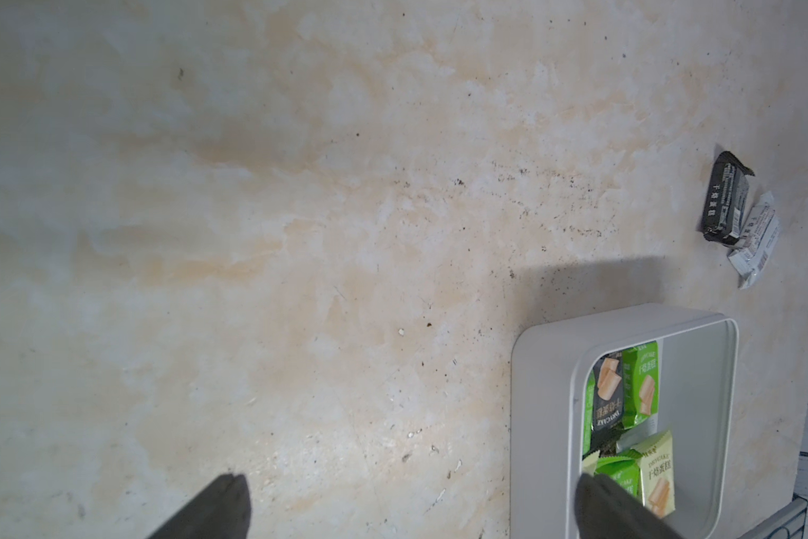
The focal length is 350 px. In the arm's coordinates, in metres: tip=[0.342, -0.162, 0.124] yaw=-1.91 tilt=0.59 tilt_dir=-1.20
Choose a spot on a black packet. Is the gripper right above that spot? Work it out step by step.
Black packet: at (729, 184)
Where the gripper would land: (302, 353)
Offset right in the image: about 0.398 m
Offset up in the image: about 0.105 m
Image right, in the arm's axes = (cos(yaw), sin(yaw)) = (cos(-1.91), sin(-1.91)) = (-0.333, -0.943)
Image up, in the arm's axes = (-sin(yaw), cos(yaw)) = (0.943, -0.333)
Move = offset right * image right + offset up * image up = 0.398 * (-0.333, -0.943) + 0.105 * (0.943, -0.333) = (-0.034, -0.410) m
New position = tip + move = (0.342, -0.162) + (-0.034, -0.410) = (0.308, -0.572) m
Length of the move = sqrt((-0.034)^2 + (-0.410)^2) = 0.411 m
Lined up (within 0.02 m)? 0.411 >= 0.02, so no
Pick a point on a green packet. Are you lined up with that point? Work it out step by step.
Green packet: at (641, 378)
Where the gripper would land: (302, 353)
Offset right in the image: about 0.267 m
Offset up in the image: about -0.049 m
Image right, in the arm's axes = (cos(yaw), sin(yaw)) = (cos(-1.91), sin(-1.91)) = (-0.333, -0.943)
Image up, in the arm's axes = (-sin(yaw), cos(yaw)) = (0.943, -0.333)
Move = offset right * image right + offset up * image up = 0.267 * (-0.333, -0.943) + (-0.049) * (0.943, -0.333) = (-0.135, -0.235) m
New position = tip + move = (0.342, -0.162) + (-0.135, -0.235) = (0.207, -0.397) m
Length of the move = sqrt((-0.135)^2 + (-0.235)^2) = 0.271 m
Lined up (within 0.02 m)? 0.271 >= 0.02, so no
